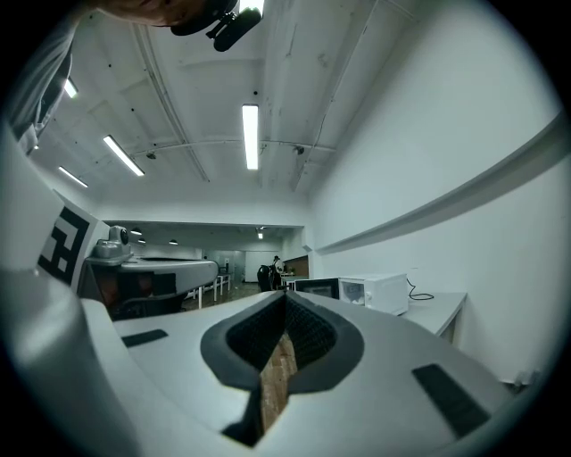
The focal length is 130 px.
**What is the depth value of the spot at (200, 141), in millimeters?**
I'd say 2059 mm.

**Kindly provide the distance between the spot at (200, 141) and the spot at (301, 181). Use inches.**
My estimate is 93.4 in.

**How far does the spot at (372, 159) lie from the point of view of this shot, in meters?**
1.321 m from the camera.

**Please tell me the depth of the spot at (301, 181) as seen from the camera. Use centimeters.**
That's 321.0 cm.

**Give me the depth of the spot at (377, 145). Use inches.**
Approximately 47.3 in.

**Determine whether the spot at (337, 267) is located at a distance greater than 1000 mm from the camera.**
yes

